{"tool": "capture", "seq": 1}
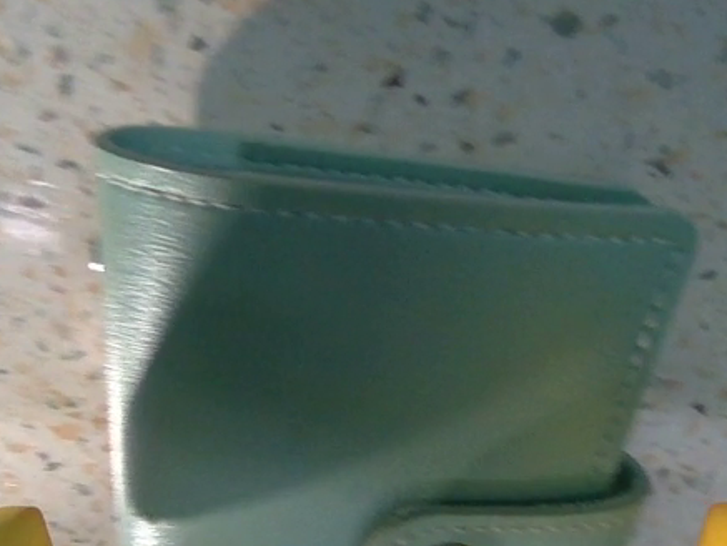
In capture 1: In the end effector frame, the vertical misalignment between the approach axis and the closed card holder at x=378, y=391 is 1.3 inches up.
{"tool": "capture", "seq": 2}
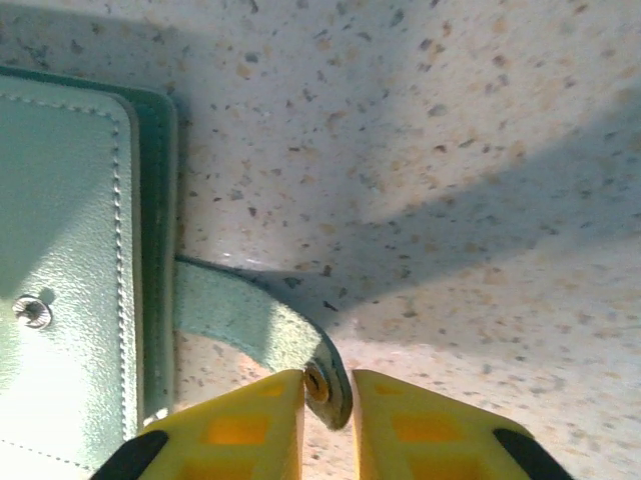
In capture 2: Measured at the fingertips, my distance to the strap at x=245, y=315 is 1.1 inches.
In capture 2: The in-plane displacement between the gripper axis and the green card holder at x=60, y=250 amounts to 2.6 inches left and 1.1 inches up.
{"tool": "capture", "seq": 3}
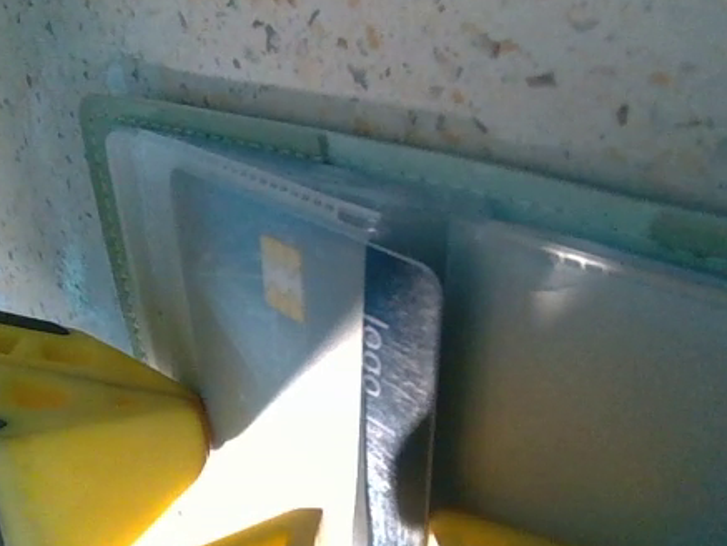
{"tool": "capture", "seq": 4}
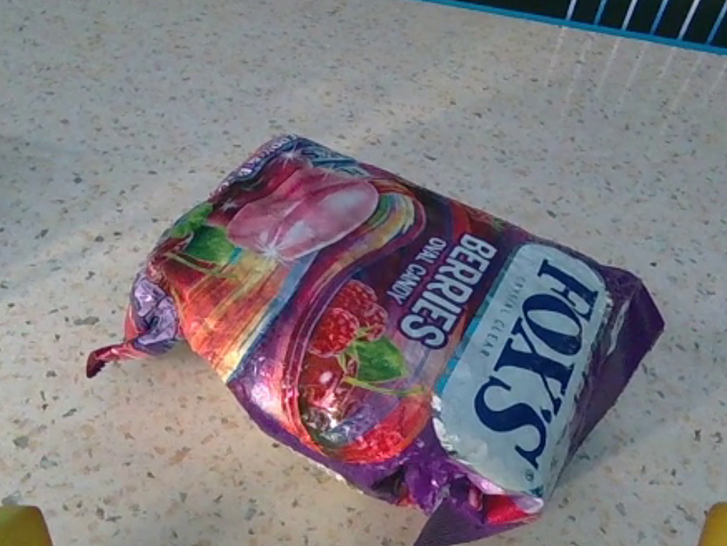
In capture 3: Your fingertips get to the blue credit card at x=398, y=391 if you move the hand 0.1 inches right, 1.1 inches up and 0.1 inches back.
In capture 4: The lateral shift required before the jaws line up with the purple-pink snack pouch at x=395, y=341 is 0.2 inches right.
